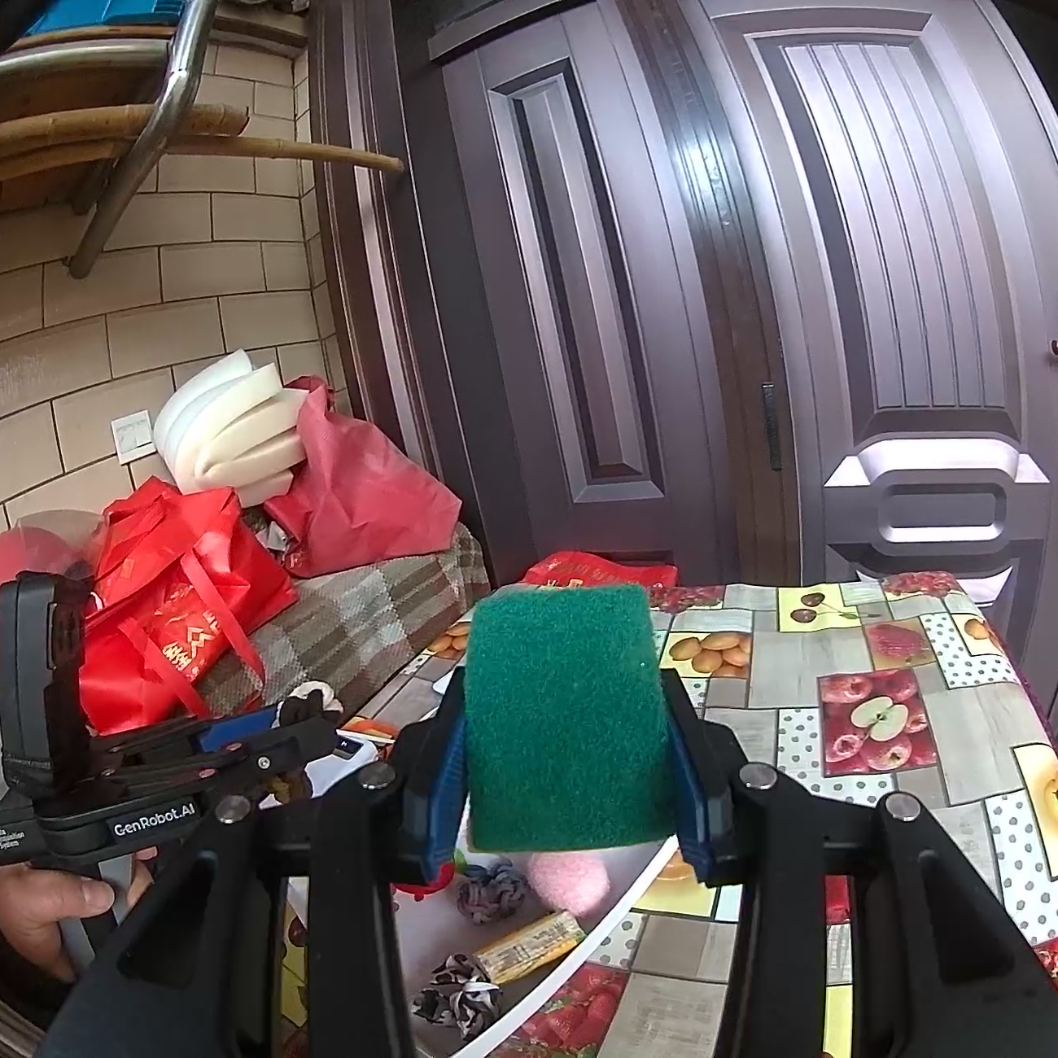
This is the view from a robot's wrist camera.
Tell me the width of the green scouring sponge in the real world. A rough figure will do.
Answer: 4 cm.
What's the straight distance from the red bag at (186, 578) over to the green scouring sponge at (566, 714)?
A: 21 cm
B: 65 cm
C: 37 cm
D: 12 cm
Answer: B
From this vantage point, how far off is the red bag at (186, 578)?
A: 22 cm
B: 52 cm
C: 15 cm
D: 34 cm
Answer: B
Estimate how far from the lens the green scouring sponge is.
A: 4 cm
B: 20 cm
C: 9 cm
Answer: C
